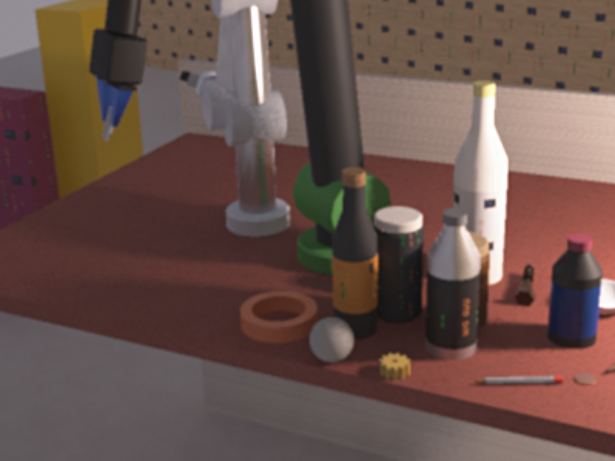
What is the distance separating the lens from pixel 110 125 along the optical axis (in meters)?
1.217

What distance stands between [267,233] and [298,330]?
354 mm

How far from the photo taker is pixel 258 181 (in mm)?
1568

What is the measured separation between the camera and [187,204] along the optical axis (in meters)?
1.740

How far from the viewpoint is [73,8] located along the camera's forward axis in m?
2.730

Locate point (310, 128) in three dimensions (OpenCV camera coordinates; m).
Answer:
(0.005, -0.153, 1.386)

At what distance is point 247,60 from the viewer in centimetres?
149.7

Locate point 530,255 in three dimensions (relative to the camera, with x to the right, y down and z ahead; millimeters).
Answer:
(358, 39, 1493)

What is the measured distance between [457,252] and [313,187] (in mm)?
344

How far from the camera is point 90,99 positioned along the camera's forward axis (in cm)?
277.8

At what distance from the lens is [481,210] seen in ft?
4.433

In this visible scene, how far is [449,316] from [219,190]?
2.419ft

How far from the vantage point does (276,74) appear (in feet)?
6.590

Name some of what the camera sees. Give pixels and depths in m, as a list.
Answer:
- gear (395, 366): 1.166 m
- ball (332, 339): 1.178 m
- bottle (575, 295): 1.193 m
